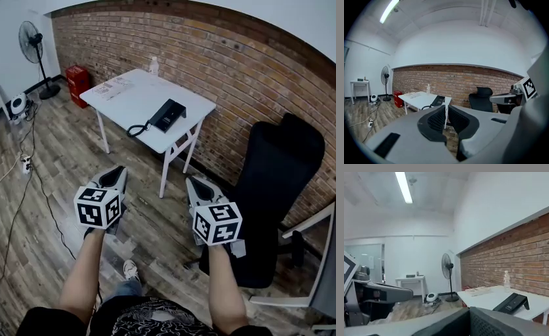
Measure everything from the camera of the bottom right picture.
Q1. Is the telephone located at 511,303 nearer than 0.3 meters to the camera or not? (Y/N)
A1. N

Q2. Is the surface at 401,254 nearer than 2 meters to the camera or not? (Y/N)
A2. N

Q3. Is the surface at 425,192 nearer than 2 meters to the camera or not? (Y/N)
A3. N

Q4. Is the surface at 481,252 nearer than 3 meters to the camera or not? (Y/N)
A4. Y

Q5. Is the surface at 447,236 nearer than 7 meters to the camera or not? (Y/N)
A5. Y

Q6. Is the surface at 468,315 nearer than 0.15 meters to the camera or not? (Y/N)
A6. Y

